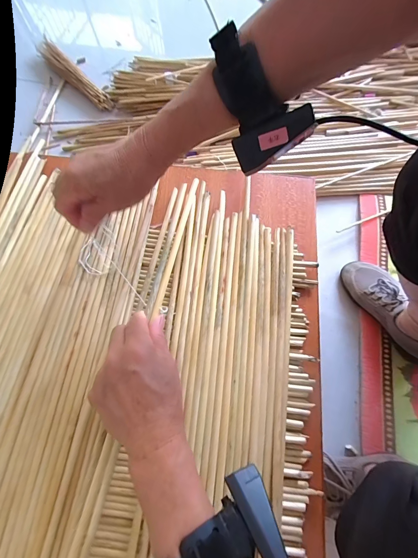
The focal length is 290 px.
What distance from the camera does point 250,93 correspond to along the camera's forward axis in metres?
0.23

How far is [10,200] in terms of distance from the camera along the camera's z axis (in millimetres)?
409

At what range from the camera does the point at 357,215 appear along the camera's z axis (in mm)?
689

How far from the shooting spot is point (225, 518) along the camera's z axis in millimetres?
225

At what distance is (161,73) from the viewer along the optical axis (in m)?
0.77

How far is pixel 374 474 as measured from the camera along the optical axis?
10.49 inches

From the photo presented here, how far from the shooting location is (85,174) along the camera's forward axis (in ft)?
0.87

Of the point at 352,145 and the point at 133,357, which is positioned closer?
the point at 133,357

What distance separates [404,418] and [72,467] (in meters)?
0.56

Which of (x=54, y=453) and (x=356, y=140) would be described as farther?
(x=356, y=140)

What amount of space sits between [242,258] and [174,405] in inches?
8.09

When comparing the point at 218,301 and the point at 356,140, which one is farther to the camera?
the point at 356,140

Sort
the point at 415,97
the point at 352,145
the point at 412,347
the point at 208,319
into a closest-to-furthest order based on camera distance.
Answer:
the point at 208,319
the point at 412,347
the point at 352,145
the point at 415,97

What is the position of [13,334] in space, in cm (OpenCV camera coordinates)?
(-24.2, 6.8, 35.4)

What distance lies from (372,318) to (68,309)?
56.4cm

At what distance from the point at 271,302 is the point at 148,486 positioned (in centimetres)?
22.7

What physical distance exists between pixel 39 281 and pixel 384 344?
62.3 centimetres

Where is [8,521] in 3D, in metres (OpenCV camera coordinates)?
(-0.209, 0.252, 0.298)

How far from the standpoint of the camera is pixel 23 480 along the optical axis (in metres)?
0.31

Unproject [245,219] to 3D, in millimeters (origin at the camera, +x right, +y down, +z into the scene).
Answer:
(51, -83, 402)

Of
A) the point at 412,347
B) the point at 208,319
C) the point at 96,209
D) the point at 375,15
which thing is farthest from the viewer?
the point at 412,347

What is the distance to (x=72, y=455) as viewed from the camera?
1.027 feet

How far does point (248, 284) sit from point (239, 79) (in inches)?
8.77
